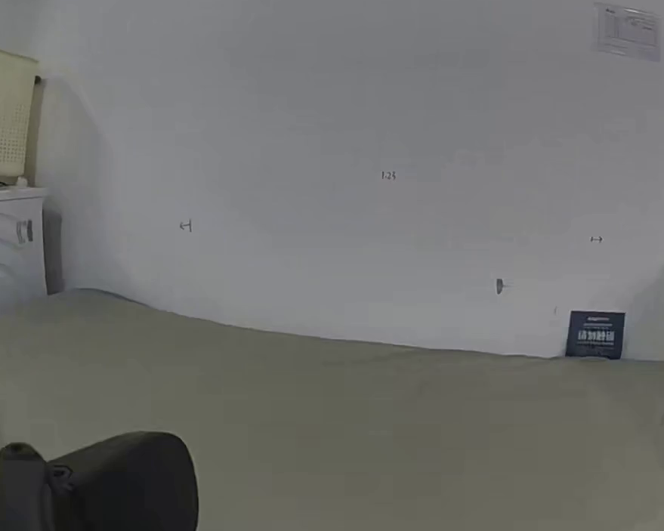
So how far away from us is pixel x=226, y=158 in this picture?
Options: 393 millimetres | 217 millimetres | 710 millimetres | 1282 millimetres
1282 millimetres
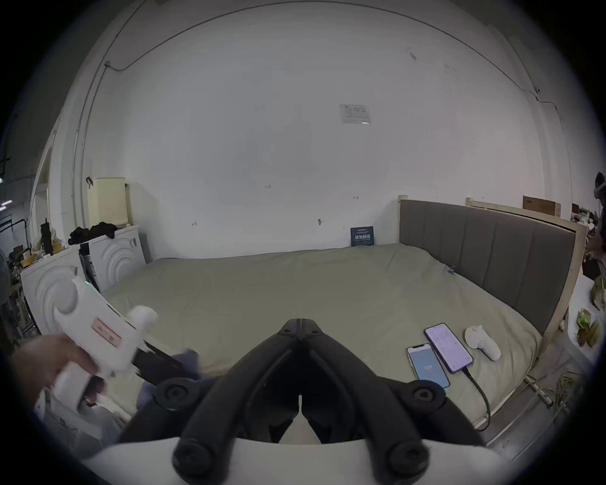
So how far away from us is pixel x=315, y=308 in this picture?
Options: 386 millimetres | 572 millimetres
572 millimetres
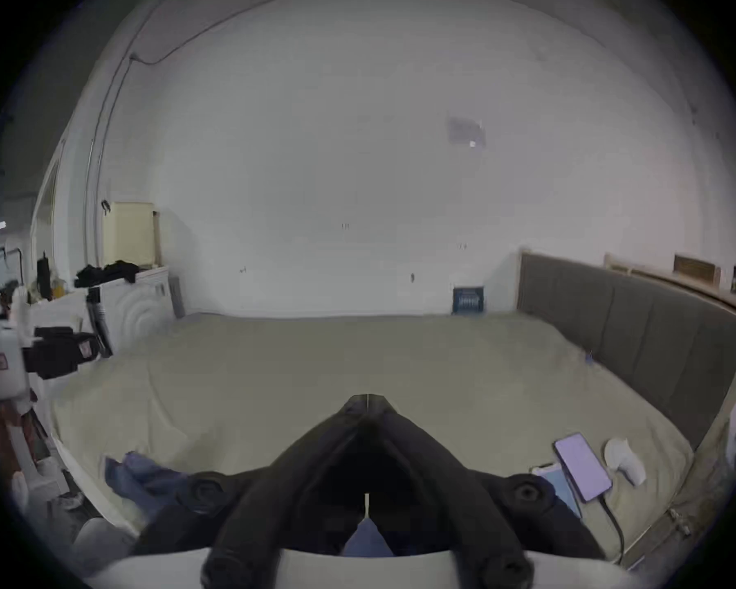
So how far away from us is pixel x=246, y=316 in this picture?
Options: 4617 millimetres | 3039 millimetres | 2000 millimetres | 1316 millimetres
1316 millimetres
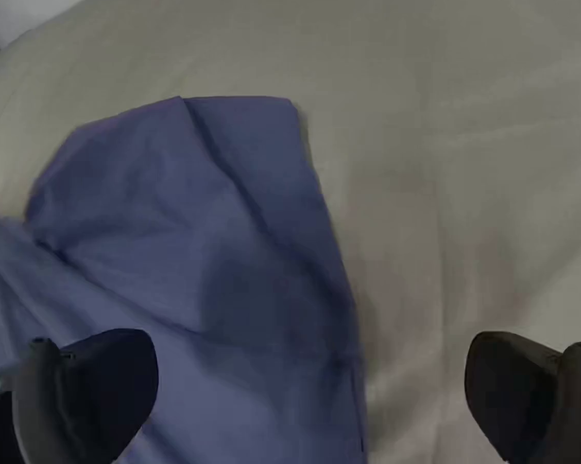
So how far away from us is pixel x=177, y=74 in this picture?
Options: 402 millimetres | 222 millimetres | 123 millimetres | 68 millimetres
222 millimetres
